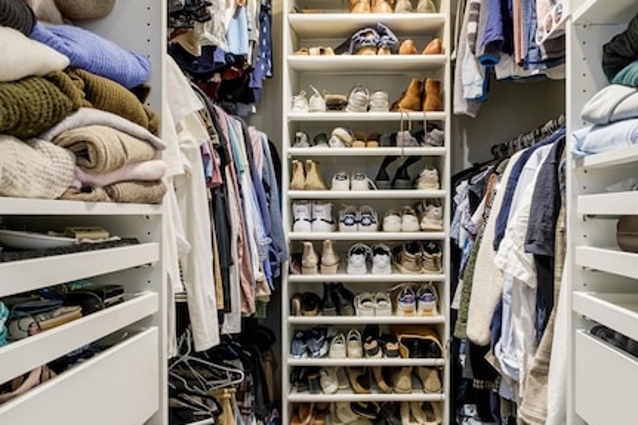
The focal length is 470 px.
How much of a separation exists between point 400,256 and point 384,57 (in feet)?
2.79

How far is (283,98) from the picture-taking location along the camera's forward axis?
6.39 feet

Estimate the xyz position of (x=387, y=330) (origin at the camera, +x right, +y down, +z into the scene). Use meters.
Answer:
(0.32, 0.55, 2.14)

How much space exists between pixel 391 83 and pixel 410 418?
152 cm

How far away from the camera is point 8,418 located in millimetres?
546

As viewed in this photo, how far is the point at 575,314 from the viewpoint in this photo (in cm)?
89

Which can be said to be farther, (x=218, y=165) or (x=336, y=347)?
(x=336, y=347)

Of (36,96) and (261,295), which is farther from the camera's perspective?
(261,295)

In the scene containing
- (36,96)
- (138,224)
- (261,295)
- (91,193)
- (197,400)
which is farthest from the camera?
(261,295)

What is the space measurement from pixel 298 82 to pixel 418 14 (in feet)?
2.11

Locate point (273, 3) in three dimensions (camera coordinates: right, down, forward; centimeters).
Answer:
(-21, -100, 229)

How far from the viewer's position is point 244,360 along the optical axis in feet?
6.30

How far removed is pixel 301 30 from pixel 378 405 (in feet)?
5.56

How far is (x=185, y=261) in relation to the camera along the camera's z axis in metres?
1.28

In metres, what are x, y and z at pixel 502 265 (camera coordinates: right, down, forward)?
(0.48, 0.14, 1.19)

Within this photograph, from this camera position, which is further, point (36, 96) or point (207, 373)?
point (207, 373)

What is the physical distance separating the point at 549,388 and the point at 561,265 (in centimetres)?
27

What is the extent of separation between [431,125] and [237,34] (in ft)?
2.84

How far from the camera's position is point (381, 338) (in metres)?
2.03

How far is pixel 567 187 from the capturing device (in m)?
0.92

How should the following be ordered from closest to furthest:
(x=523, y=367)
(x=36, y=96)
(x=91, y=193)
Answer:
(x=36, y=96), (x=91, y=193), (x=523, y=367)

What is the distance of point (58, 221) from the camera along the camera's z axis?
0.89 meters

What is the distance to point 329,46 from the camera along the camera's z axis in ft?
7.31
